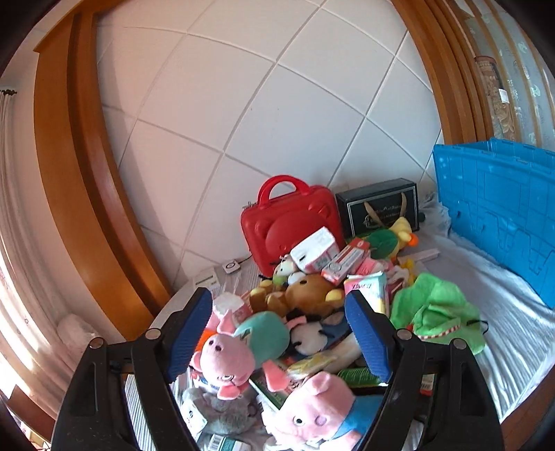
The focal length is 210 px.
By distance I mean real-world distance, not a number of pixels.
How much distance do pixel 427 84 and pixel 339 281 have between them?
1.11 m

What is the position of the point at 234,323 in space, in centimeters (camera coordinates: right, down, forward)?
(-7.3, 15.4, 34.0)

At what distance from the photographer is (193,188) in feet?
2.47

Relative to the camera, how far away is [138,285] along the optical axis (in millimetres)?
733

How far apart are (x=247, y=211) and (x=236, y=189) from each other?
0.20 metres

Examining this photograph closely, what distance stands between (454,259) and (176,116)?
3.429ft

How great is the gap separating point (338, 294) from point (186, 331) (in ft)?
1.07

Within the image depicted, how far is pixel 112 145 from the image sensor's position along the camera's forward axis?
0.63m

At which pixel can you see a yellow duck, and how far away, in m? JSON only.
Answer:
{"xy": [402, 232], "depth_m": 0.515}

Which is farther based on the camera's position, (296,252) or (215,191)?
(215,191)

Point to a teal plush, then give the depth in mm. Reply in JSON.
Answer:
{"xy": [267, 333], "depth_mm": 314}

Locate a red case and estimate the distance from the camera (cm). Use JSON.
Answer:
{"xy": [291, 222], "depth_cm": 58.8}

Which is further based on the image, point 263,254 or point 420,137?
point 420,137

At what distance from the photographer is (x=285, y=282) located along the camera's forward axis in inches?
18.44

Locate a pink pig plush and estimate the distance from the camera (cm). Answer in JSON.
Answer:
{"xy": [222, 357], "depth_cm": 23.1}

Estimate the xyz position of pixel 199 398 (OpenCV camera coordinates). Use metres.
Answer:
(-0.136, 0.291, 0.277)

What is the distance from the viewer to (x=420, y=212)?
68.1cm

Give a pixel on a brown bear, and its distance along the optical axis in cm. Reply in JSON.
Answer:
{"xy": [309, 291], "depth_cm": 38.0}

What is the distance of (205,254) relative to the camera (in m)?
0.85

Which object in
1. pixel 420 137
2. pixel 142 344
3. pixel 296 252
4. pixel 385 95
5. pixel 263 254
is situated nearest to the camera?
pixel 142 344

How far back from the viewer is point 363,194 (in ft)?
2.07

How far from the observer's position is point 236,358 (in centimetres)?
24.8

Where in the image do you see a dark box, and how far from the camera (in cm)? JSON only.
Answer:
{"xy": [382, 205], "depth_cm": 61.9}
